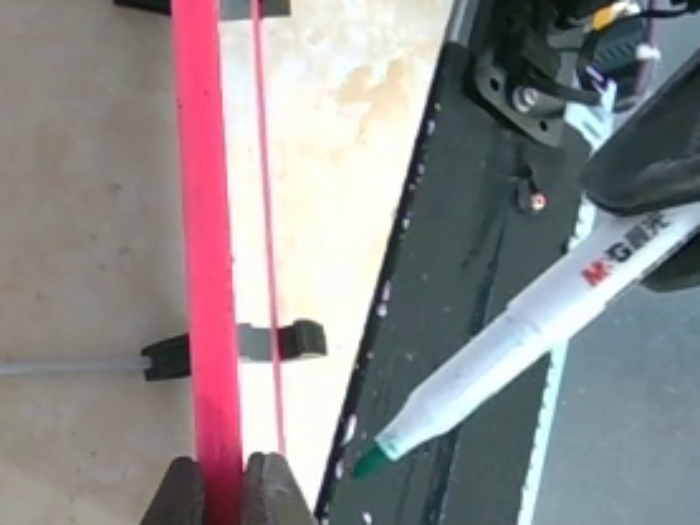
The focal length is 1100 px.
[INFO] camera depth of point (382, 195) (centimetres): 51.5
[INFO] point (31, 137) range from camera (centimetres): 39.1
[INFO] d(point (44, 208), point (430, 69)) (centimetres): 23.4
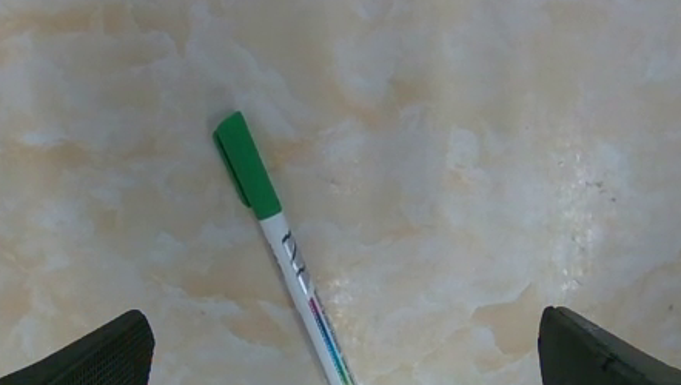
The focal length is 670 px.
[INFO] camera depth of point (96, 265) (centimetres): 26.8
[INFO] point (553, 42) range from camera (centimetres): 27.4
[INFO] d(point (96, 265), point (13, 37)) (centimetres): 9.3
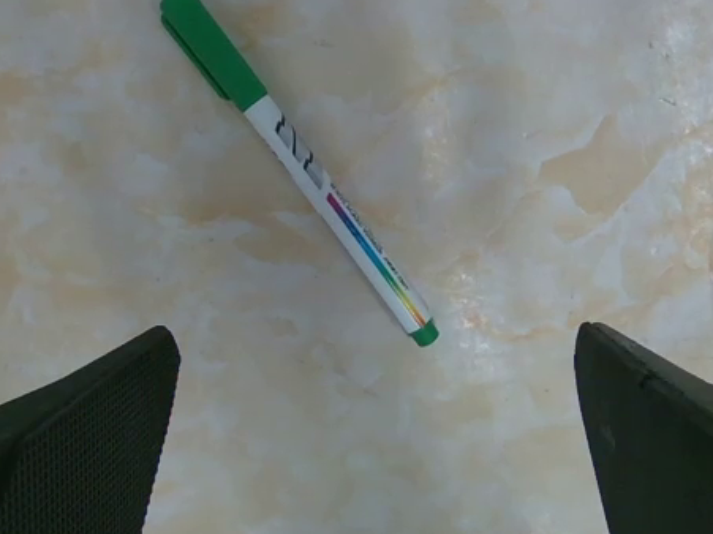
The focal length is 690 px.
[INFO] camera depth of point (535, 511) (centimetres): 26.6
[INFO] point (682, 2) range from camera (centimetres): 21.2
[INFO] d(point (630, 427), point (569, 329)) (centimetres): 13.3
